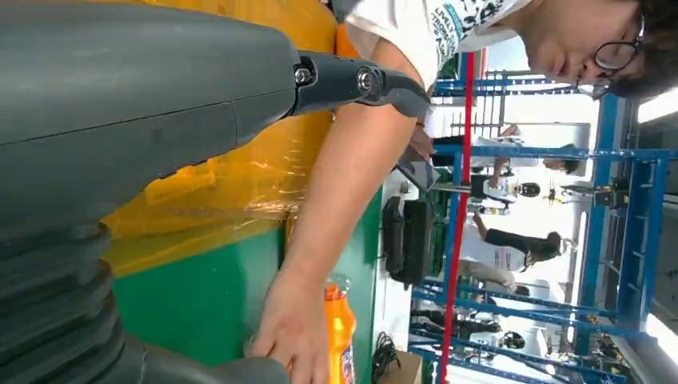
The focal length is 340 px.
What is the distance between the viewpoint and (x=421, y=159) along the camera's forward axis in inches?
37.55

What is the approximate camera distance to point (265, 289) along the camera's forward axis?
0.440 m

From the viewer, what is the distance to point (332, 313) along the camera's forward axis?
527mm

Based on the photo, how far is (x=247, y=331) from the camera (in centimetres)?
41.5

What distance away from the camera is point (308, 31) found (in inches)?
17.98

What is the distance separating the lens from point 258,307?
17.03 inches

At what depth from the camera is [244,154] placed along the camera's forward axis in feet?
1.196
